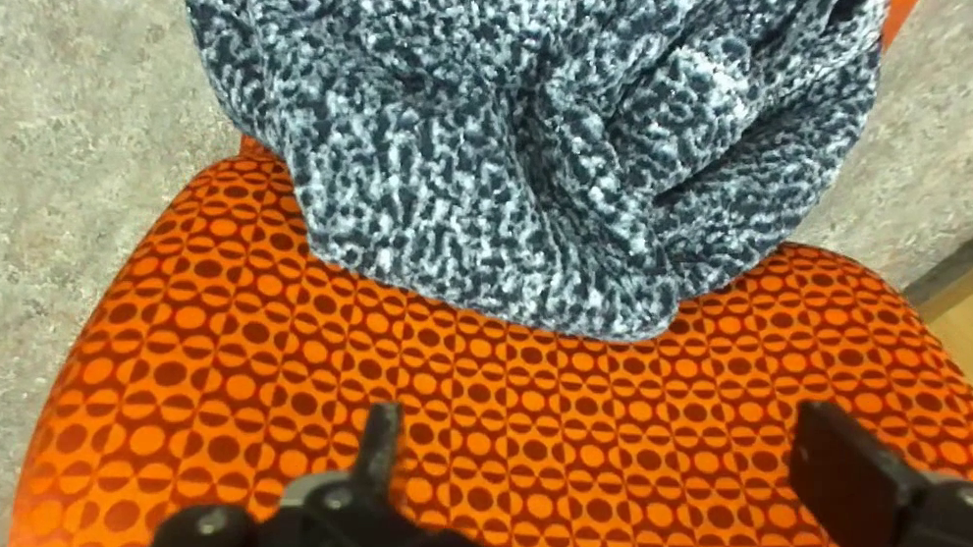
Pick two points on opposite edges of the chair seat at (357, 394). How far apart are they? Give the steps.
Physical size ≈ 45.9 cm
Opposite edges: (36, 426), (934, 338)
Size in pixels = √((934 - 36)² + (426 - 338)²) = 902 px
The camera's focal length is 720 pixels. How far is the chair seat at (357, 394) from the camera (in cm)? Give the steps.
Distance from the camera = focal length · physical size / size in pixels = 720 · 45.9 / 902 = 36.6 cm
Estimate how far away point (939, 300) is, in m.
1.197
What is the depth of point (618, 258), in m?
0.383
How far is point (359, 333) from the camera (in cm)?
34.9
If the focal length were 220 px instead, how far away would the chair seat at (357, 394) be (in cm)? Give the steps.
Distance from the camera = focal length · physical size / size in pixels = 220 · 45.9 / 902 = 11.2 cm
